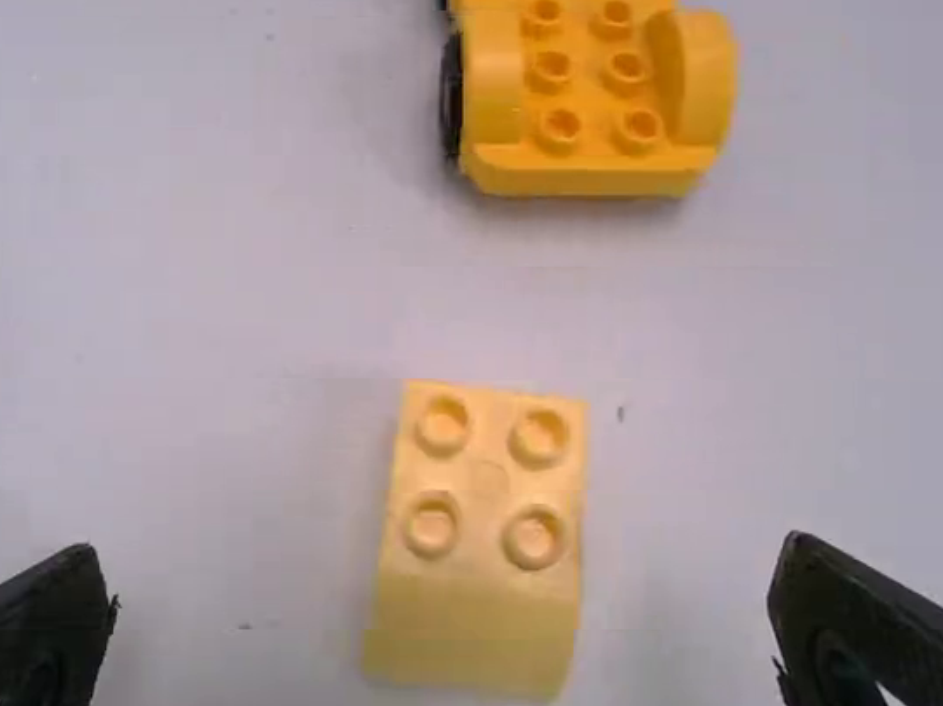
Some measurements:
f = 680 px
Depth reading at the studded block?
I'd estimate 4.3 in.

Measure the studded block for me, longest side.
2.0 in, roughly.

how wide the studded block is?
It measures about 1.3 in.

